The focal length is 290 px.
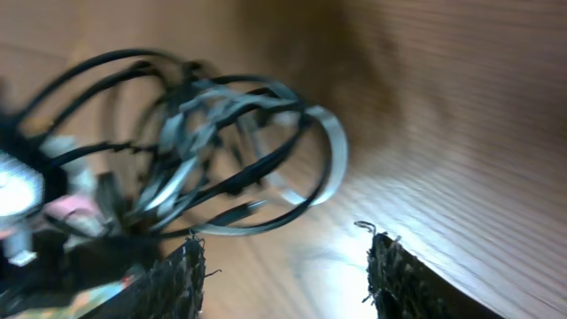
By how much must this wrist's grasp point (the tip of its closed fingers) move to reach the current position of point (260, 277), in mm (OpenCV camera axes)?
(-18, 74, 166)

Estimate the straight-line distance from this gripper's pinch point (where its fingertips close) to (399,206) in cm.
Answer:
10.9

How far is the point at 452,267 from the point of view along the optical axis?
6.12 inches

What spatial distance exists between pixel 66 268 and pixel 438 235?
41.6cm

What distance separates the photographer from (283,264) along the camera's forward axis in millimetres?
241

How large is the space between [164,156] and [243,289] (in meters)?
0.180

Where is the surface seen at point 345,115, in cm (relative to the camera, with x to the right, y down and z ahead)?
(4.5, -3.0, 20.1)

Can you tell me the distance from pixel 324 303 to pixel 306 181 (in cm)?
9.2

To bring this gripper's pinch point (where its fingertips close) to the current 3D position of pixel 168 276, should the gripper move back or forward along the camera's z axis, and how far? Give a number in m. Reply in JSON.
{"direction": "back", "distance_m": 0.024}

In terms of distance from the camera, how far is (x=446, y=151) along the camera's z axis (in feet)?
0.517

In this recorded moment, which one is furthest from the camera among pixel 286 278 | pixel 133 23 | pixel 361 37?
pixel 133 23

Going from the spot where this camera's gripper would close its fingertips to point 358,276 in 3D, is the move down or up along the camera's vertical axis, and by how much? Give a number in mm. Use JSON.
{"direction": "down", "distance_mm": 46}

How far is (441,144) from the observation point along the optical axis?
159 mm

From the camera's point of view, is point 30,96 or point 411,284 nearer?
point 411,284

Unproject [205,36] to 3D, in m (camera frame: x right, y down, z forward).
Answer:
(-0.086, -0.138, 0.326)

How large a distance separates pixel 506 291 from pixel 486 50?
120mm

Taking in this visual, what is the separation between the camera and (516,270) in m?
0.137

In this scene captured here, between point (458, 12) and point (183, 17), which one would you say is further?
point (183, 17)

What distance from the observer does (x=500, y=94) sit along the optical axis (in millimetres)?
141

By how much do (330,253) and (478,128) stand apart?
0.125 meters

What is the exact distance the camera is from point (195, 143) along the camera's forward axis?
0.500 ft

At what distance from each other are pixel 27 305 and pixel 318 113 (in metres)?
0.372

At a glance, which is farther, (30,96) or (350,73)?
(30,96)

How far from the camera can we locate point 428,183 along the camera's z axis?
0.164 meters

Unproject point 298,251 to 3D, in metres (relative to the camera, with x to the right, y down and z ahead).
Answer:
(0.014, 0.075, 0.231)

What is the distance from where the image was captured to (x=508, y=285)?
139mm

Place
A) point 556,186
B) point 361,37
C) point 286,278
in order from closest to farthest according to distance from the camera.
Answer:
1. point 556,186
2. point 361,37
3. point 286,278
